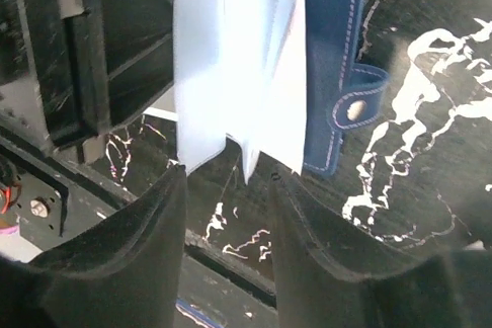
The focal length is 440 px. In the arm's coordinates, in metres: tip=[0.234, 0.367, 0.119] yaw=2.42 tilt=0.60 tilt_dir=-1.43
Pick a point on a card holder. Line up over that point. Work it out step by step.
Card holder: pixel (345, 82)
Where the gripper would land: (309, 76)
Error right in the image ≈ 0.018 m
Error up in the image ≈ 0.000 m
Image right, in the arm's axes = (cos(yaw), sin(yaw)) = (cos(2.42), sin(2.42)) = (-0.751, 0.661)
Image up, in the arm's axes = (-sin(yaw), cos(yaw)) = (-0.661, -0.751)
Move = error right × image right + error up × image up = 0.018 × (-0.751, 0.661) + 0.000 × (-0.661, -0.751) = (-0.014, 0.012) m
Target = tip + move = (0.234, 0.367) + (-0.014, 0.012) = (0.220, 0.379) m
Distance to move = √((-0.014)² + 0.012²) = 0.018 m
Lined up before the move (within 0.02 m)? 0.018 < 0.02, so yes
